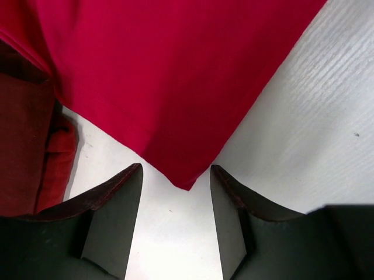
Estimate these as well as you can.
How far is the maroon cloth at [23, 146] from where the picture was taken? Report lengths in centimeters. The maroon cloth at [23, 146] sits about 13.4 centimeters away.
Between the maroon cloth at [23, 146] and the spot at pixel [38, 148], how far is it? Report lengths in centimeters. Around 0.8 centimeters, point to point.
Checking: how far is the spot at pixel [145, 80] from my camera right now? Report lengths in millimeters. About 128 millimeters.
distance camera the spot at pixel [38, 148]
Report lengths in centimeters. About 14.0 centimeters from the camera.
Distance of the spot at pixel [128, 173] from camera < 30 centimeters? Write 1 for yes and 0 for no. 1
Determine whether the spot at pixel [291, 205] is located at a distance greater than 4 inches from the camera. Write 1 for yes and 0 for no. 1
